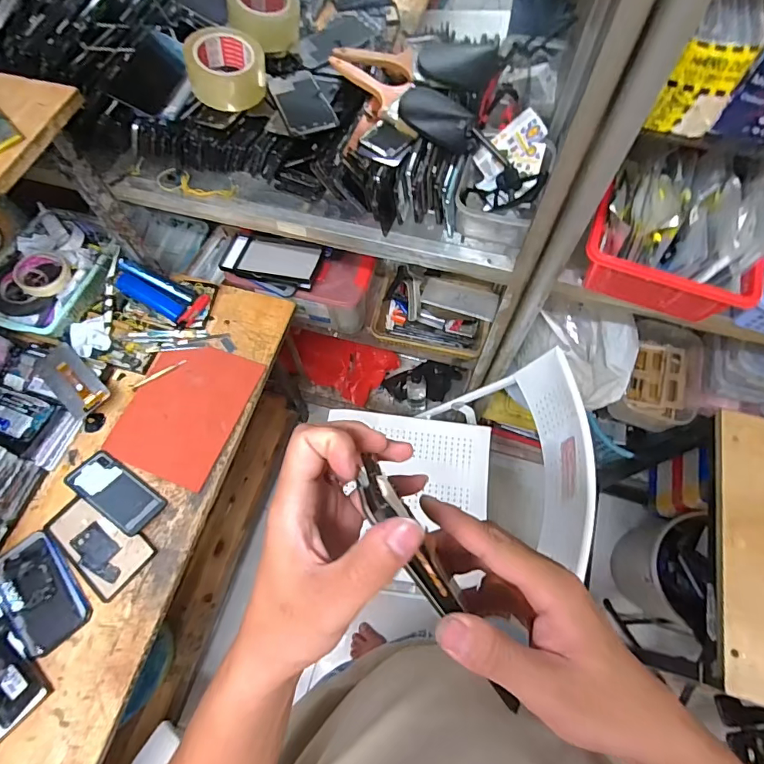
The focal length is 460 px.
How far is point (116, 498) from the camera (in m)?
0.77
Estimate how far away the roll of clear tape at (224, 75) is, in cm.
69.3
